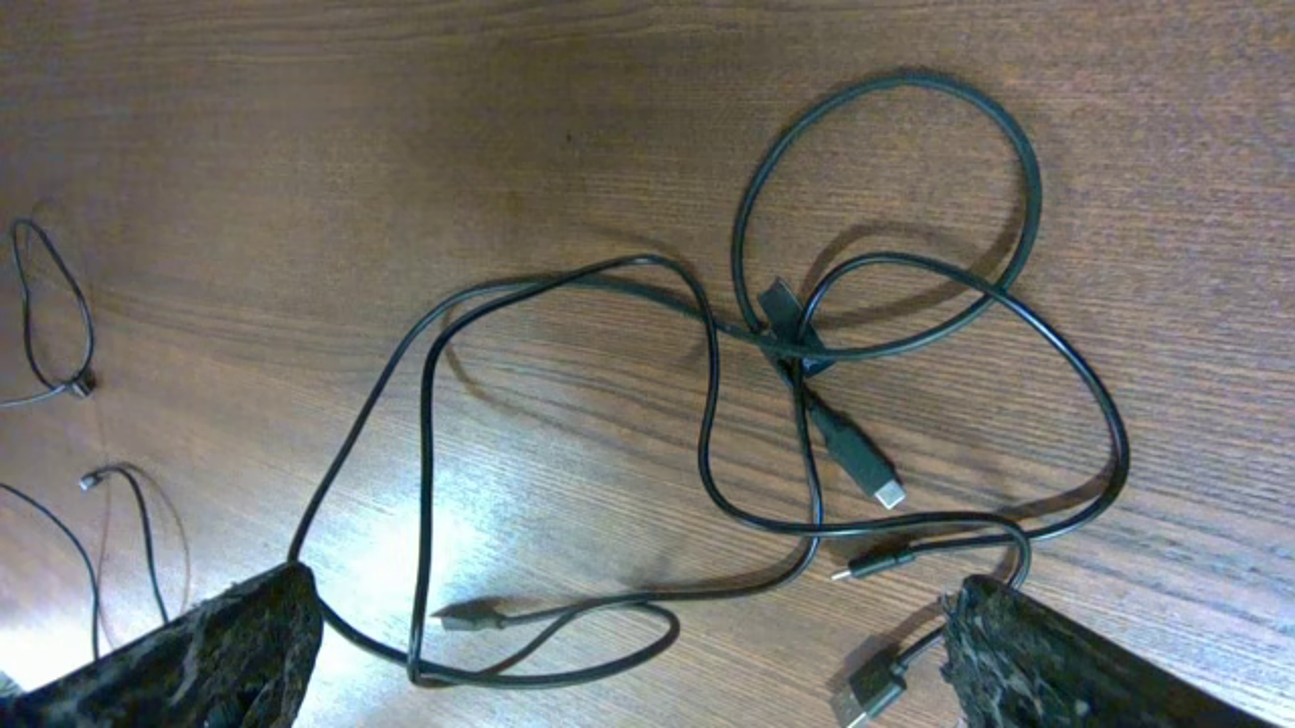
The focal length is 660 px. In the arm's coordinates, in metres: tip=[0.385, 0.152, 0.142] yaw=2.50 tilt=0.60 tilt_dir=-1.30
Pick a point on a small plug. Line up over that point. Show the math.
Small plug: at (875, 688)
Where the gripper would land: (848, 437)
Error right in the picture: about 0.012 m
Error up in the picture: about -0.087 m
Picture right, in the arm's axes = (cos(yaw), sin(yaw)) = (cos(2.50), sin(2.50)) = (-0.801, 0.598)
Picture up, in the arm's axes = (-sin(yaw), cos(yaw)) = (-0.598, -0.801)
Move = error right * picture right + error up * picture up = 0.012 * (-0.801, 0.598) + (-0.087) * (-0.598, -0.801) = (0.042, 0.077) m
New position = tip + move = (0.385, 0.152) + (0.042, 0.077) = (0.427, 0.229) m
Distance to move = sqrt(0.042^2 + 0.077^2) = 0.088 m
Already lined up (within 0.02 m)? 0.088 >= 0.02, so no
